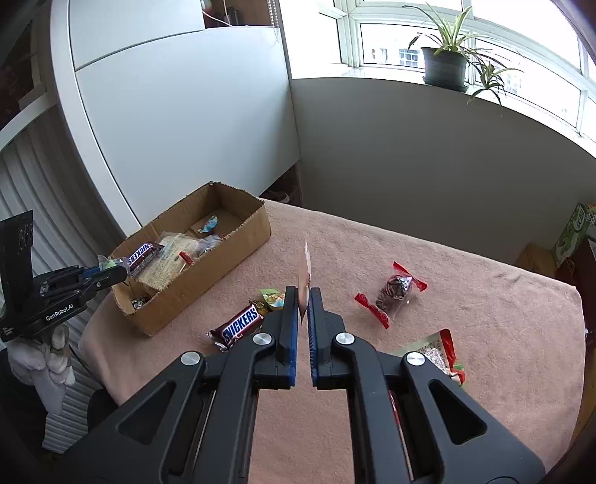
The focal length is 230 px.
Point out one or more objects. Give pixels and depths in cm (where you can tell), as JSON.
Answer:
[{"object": "red-ended wrapped snack", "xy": [395, 289], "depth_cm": 23.8}, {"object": "yellow-green candy", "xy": [274, 298], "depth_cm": 26.1}, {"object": "thin pink packet", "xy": [306, 266]}]

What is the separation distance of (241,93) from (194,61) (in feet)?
0.563

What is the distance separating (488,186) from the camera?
1.763 ft

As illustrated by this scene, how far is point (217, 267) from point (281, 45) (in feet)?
2.340

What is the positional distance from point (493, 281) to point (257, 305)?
0.333 m

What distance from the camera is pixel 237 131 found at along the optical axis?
54.8 centimetres

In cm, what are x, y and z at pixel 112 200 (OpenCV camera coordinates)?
(-33.4, -6.2, 30.4)

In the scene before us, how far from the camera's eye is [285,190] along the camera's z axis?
0.936m

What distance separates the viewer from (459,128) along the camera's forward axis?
0.490 metres

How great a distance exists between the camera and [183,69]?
0.341 meters

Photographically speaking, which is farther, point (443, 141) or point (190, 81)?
point (443, 141)

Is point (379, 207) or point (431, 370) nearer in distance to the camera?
point (431, 370)

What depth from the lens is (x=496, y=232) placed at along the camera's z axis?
0.602 meters

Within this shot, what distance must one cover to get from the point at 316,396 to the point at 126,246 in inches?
14.72

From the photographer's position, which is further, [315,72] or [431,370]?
[315,72]

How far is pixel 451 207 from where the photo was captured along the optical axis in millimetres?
661

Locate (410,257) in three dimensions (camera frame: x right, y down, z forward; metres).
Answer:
(0.159, 0.032, 0.300)

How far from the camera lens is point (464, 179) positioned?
22.64 inches
